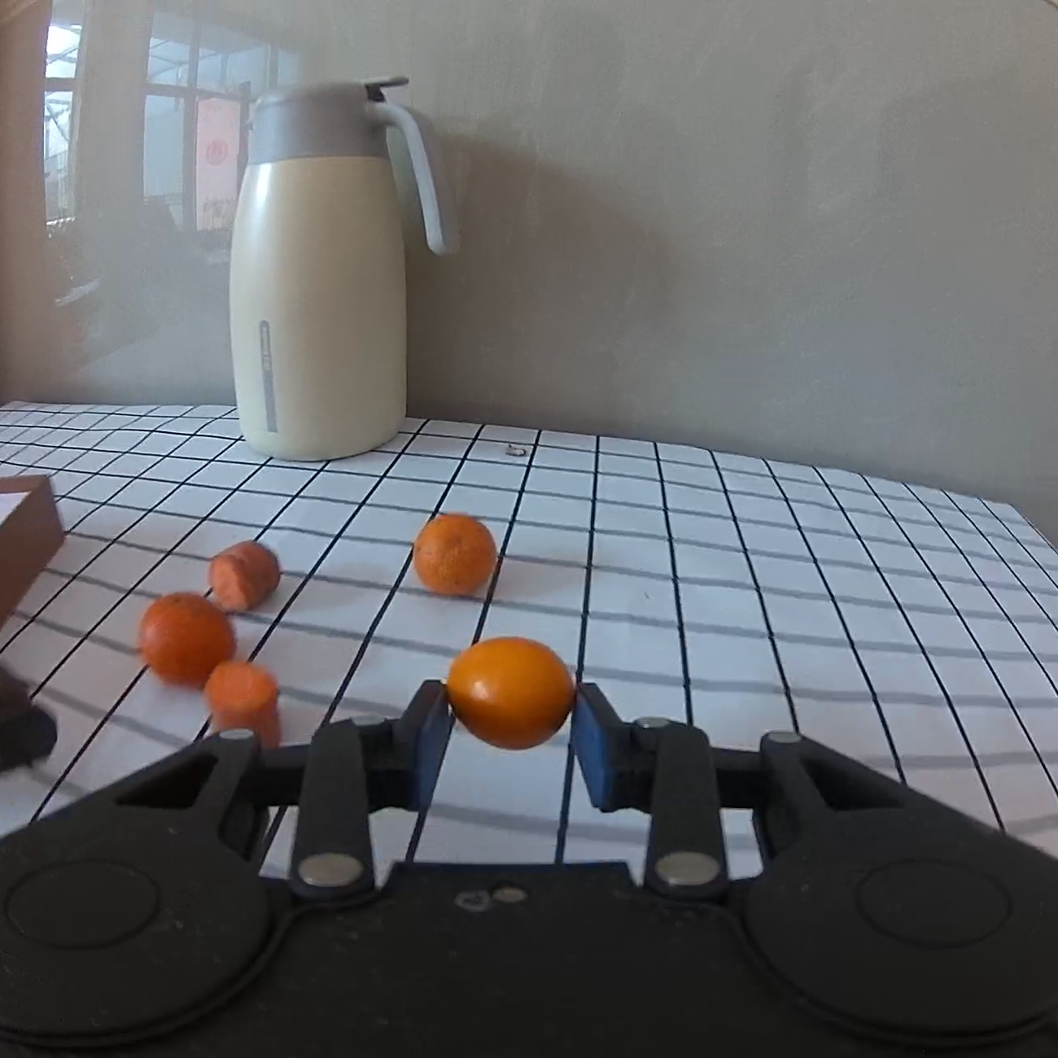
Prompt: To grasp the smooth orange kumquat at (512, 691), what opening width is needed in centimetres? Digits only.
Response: 2.9

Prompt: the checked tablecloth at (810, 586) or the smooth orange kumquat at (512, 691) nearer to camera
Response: smooth orange kumquat

